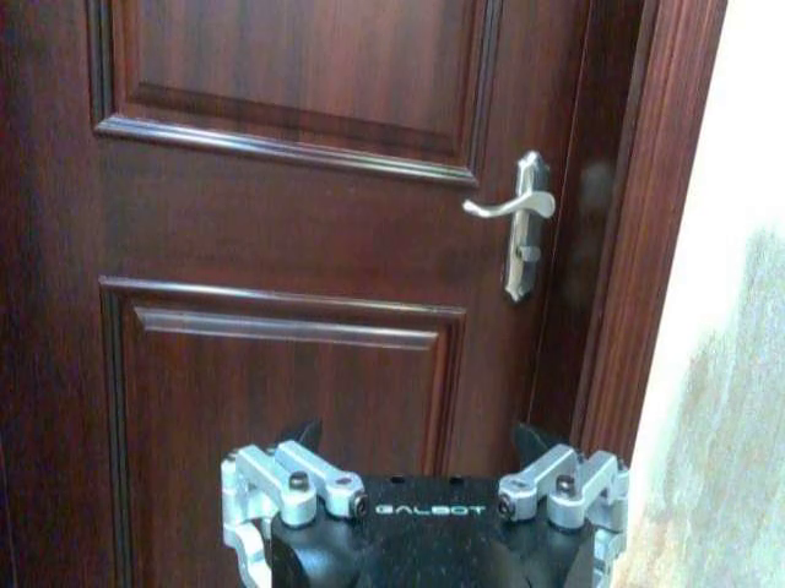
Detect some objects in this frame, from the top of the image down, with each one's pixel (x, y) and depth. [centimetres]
1. silver door handle: [531, 203]; 47.6 cm
2. brown wooden door: [233, 223]; 47.2 cm

